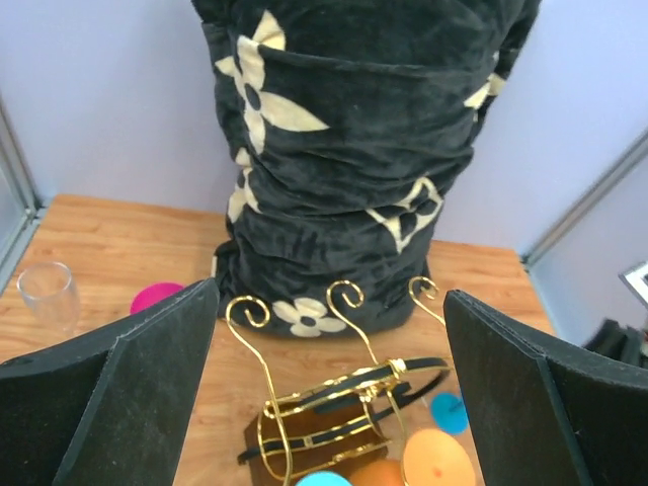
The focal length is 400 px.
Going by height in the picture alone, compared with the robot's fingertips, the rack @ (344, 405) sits lower.
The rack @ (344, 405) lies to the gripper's right.
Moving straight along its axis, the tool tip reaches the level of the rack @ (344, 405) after 3 inches.
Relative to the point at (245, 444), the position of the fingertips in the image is higher.
